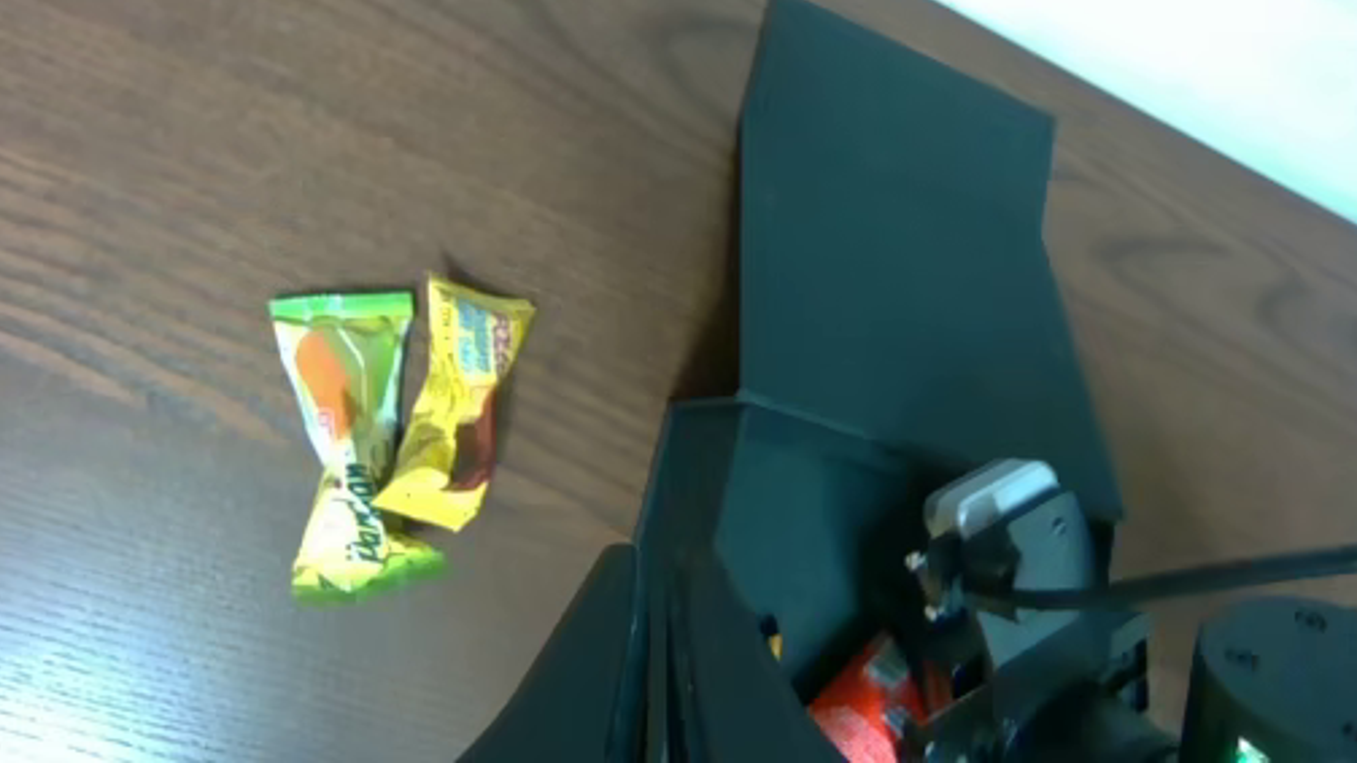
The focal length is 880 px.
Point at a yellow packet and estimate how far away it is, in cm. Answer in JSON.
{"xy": [435, 492], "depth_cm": 34.6}
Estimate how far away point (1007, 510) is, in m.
0.292
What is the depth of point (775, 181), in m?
0.435
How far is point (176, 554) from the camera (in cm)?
34.5
